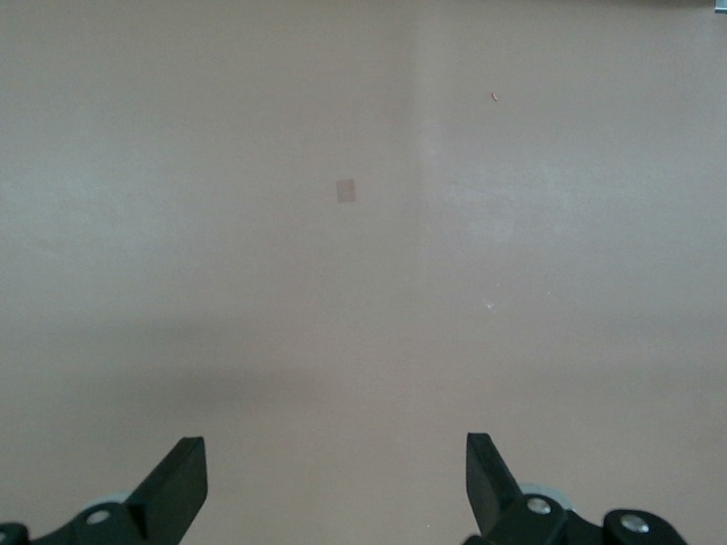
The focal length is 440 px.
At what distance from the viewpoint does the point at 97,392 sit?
580 millimetres

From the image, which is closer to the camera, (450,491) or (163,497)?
(163,497)

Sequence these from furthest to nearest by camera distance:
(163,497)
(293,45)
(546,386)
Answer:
(546,386) → (293,45) → (163,497)

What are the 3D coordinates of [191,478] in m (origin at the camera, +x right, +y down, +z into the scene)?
(-0.056, 0.064, 0.140)

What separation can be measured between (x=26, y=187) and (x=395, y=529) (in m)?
0.669

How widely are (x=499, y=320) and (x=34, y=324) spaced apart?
0.613m

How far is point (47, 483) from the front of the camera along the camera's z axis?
0.585 metres

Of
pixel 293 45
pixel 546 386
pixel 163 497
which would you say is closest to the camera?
pixel 163 497

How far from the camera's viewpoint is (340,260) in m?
0.580

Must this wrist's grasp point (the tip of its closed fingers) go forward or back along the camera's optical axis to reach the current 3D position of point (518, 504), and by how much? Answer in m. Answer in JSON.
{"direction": "back", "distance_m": 0.058}

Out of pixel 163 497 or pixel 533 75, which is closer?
pixel 163 497

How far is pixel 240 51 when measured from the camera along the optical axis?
0.556m

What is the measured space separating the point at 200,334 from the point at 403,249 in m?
0.291

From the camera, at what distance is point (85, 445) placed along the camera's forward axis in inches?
23.01

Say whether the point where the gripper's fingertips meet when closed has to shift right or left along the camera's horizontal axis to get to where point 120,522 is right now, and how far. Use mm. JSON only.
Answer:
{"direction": "left", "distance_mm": 47}

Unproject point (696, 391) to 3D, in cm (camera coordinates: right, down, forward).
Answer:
(46.1, 15.9, 60.9)

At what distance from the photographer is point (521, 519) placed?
0.100 meters

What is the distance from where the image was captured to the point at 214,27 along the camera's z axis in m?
0.553

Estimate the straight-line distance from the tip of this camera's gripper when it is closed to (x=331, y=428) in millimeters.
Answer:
457

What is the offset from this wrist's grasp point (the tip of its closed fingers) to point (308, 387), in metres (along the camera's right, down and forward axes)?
(-0.068, 0.086, 0.427)

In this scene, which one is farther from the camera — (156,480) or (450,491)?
(450,491)

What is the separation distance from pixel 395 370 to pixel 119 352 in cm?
36.7

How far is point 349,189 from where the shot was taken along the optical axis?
574 mm

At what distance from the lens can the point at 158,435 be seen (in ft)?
1.929

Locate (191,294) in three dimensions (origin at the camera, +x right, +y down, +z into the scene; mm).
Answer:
(-230, 23, 576)

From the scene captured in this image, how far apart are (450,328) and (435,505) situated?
0.251 metres
